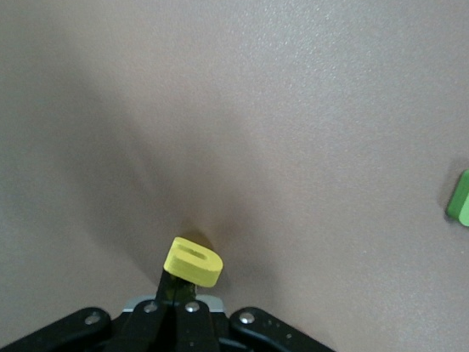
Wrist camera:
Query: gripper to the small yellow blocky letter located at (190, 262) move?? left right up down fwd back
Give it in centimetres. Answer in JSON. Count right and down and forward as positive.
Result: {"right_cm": 0.7, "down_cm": -2.3, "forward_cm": -3.0}
